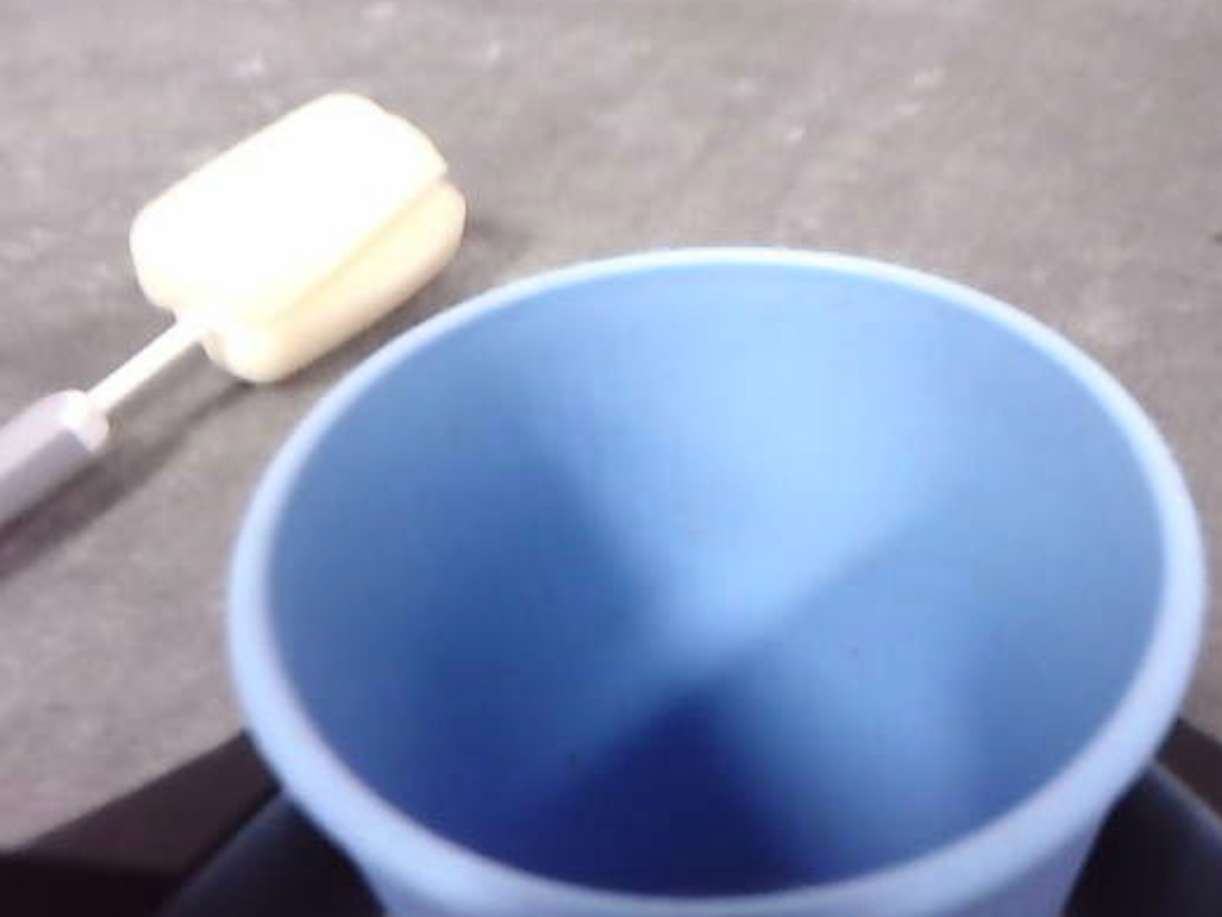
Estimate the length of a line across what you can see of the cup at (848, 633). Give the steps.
Actual size ≈ 6.6 cm
Opposite edges: (231, 633), (1197, 633)
Size in the image = 1197 − 231 = 966 px
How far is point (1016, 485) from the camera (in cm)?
10.1
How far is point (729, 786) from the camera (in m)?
0.142
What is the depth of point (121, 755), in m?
0.200
